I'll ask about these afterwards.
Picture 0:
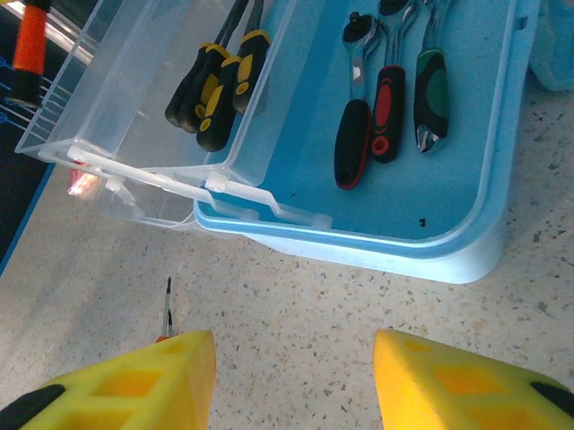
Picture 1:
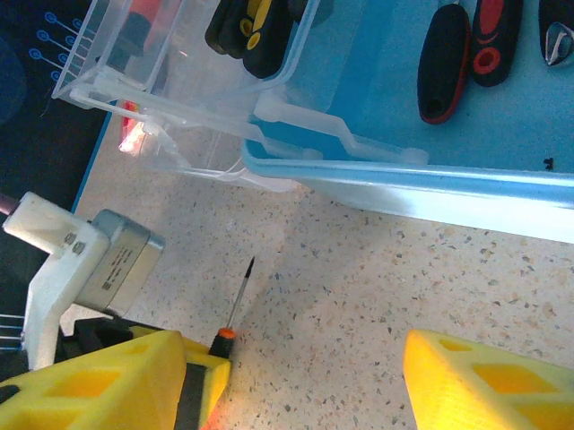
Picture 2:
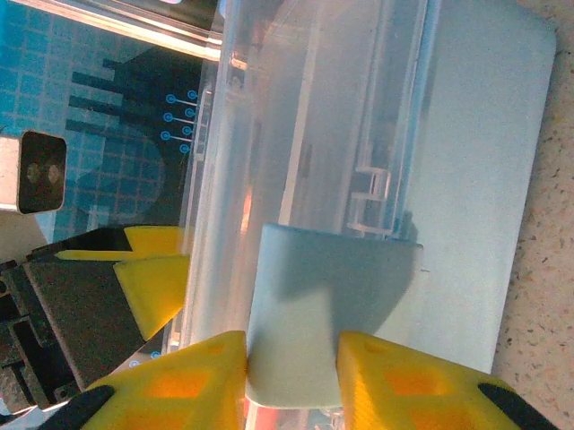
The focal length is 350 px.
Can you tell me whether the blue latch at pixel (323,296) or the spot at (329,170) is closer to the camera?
blue latch at pixel (323,296)
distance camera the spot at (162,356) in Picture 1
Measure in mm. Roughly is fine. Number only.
79
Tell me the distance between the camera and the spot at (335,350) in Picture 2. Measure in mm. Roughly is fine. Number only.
92
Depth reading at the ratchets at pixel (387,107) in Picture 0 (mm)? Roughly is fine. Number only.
212
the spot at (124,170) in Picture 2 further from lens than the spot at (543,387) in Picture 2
yes
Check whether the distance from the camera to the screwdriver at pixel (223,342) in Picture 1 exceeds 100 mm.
yes
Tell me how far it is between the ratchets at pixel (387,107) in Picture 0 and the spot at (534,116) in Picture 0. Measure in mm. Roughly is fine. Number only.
76
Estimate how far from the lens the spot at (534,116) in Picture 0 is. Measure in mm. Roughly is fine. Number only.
179
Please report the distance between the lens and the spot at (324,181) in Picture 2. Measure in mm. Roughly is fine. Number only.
117
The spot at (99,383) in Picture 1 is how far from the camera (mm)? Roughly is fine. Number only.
71
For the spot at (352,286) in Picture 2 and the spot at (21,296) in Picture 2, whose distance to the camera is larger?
spot at (21,296) in Picture 2
